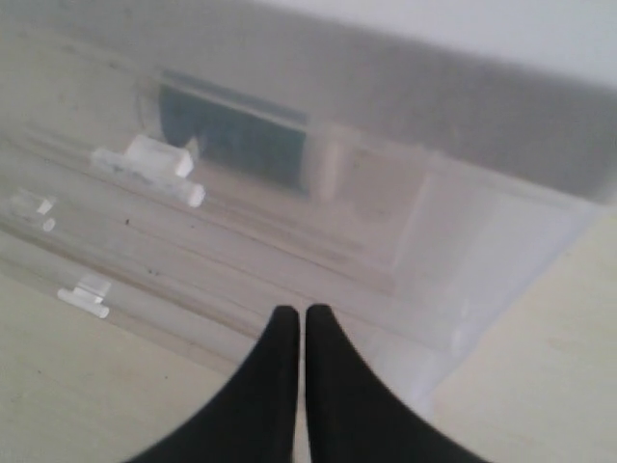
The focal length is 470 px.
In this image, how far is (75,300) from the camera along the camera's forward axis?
287 mm

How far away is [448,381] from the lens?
0.840ft

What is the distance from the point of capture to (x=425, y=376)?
0.255m

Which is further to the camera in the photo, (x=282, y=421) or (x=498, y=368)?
(x=498, y=368)

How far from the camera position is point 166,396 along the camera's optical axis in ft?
0.842

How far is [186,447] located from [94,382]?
234mm

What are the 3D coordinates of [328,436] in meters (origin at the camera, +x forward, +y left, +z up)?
(0.066, -0.003, -0.031)

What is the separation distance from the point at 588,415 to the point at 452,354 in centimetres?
7.2

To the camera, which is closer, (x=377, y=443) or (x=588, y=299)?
(x=377, y=443)

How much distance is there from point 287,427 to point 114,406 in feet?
0.736

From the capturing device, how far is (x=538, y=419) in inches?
9.66

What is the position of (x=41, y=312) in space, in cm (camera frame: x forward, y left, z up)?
(28.4, 15.7, -6.0)

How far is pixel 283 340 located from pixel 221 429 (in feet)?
0.099

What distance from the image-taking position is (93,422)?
251mm

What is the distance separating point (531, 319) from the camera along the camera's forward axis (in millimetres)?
273

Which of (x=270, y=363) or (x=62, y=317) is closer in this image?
(x=270, y=363)

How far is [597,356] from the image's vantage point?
10.27 inches

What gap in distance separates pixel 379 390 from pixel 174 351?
0.704ft

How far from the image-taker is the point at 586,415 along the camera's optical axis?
24.6 cm

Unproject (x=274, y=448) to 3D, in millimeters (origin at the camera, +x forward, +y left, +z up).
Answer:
(61, 4, -30)

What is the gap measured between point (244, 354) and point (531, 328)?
0.532 ft

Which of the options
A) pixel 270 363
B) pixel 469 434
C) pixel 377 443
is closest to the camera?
pixel 377 443

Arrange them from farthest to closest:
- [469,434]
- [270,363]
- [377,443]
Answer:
[469,434] → [270,363] → [377,443]
